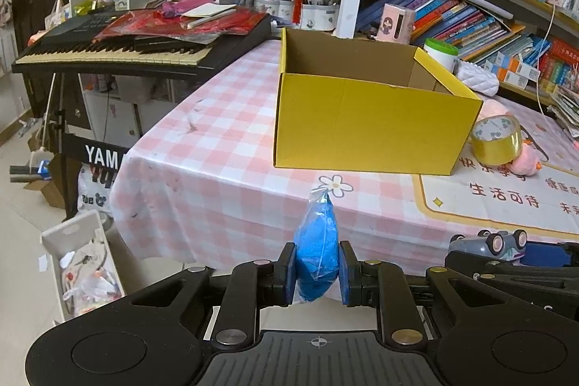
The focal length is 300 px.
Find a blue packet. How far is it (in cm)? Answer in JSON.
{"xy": [317, 253], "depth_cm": 14.3}
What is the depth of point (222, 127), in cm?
40.8
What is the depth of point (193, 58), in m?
0.581
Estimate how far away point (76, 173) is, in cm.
103.3
